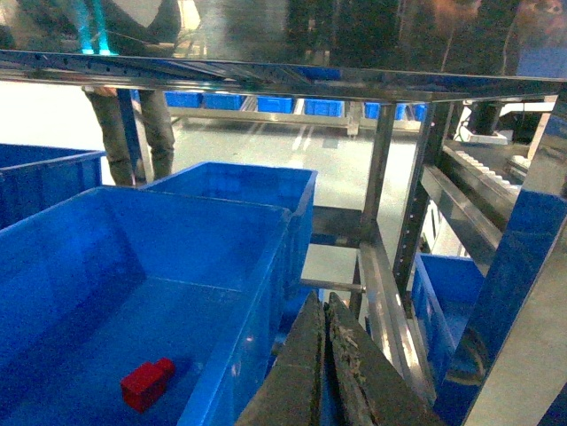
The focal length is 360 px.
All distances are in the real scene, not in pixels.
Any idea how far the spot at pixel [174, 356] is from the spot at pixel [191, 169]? 537mm
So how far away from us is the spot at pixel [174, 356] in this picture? 470mm
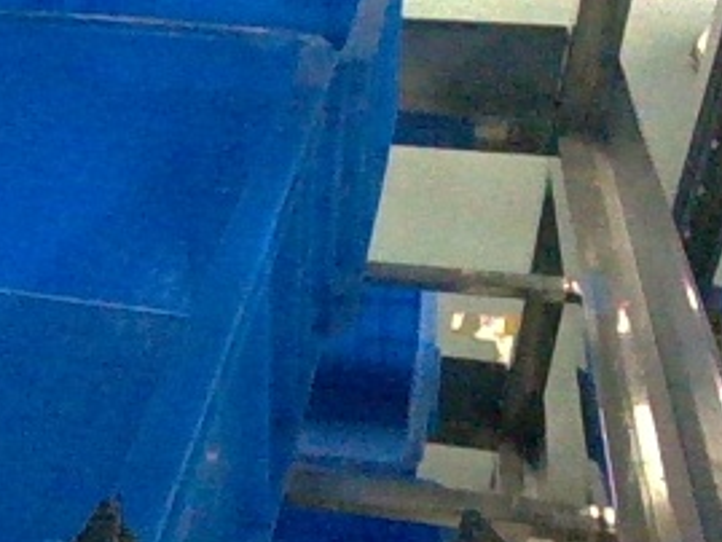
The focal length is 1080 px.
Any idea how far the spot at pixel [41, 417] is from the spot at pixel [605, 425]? 305mm
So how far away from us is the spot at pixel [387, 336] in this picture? 1147mm
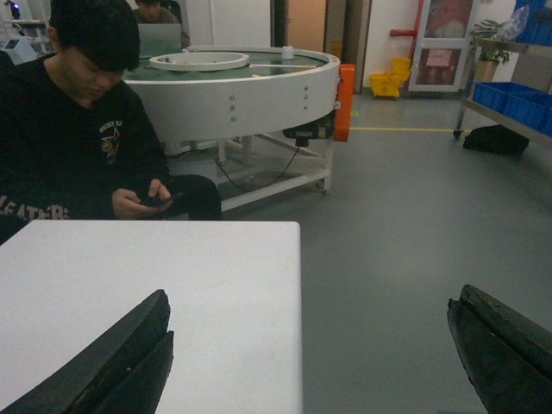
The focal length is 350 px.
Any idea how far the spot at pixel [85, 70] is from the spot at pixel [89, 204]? 337mm
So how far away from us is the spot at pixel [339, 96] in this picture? 1940mm
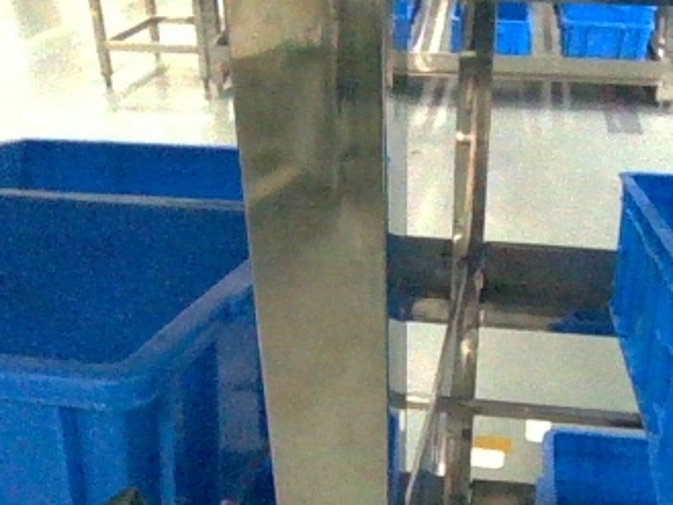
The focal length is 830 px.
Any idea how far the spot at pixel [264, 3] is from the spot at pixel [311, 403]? 112mm
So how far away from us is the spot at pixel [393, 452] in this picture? 273mm
